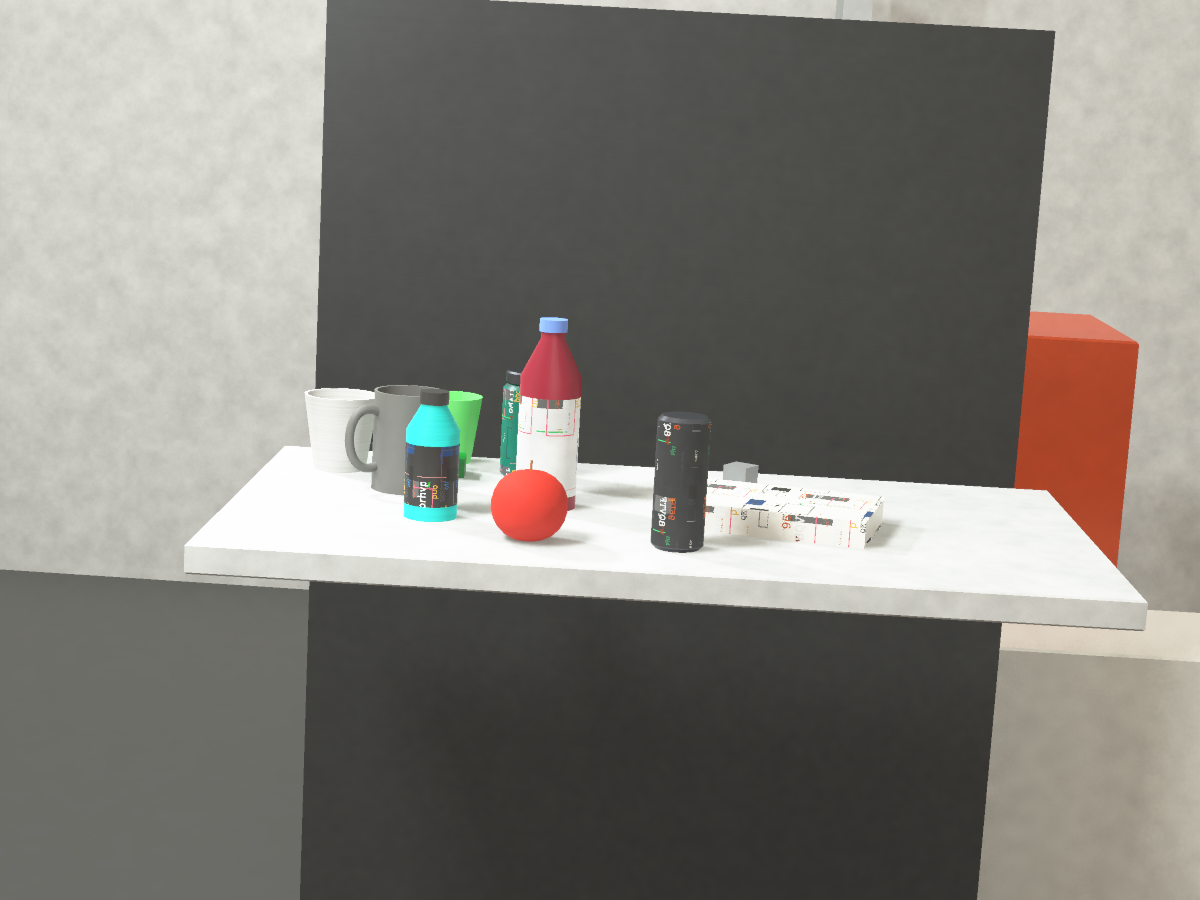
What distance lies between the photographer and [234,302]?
5.09 meters

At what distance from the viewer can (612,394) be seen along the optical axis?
2.82m

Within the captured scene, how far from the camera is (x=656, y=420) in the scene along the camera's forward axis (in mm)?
2827

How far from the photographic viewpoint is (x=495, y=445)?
9.316ft

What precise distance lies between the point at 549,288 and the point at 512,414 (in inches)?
17.11

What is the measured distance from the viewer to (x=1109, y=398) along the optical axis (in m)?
3.61

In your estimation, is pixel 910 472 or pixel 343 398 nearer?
pixel 343 398

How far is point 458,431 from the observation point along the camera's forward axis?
218.5 centimetres

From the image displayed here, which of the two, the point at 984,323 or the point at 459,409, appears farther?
the point at 984,323

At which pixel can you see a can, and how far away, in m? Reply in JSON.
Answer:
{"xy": [680, 482], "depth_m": 2.087}

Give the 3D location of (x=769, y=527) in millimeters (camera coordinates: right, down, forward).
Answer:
(174, 80, 2189)

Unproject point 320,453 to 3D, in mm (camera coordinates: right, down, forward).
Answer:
(-316, 4, 2408)

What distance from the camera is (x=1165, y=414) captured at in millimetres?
5019

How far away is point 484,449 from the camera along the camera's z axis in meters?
2.84

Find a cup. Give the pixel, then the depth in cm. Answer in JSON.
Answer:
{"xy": [333, 425], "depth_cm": 239.1}

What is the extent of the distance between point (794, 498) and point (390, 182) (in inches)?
32.07

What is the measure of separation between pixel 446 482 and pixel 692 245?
73.1 centimetres

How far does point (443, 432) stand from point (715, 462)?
2.418ft

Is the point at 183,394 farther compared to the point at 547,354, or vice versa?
the point at 183,394
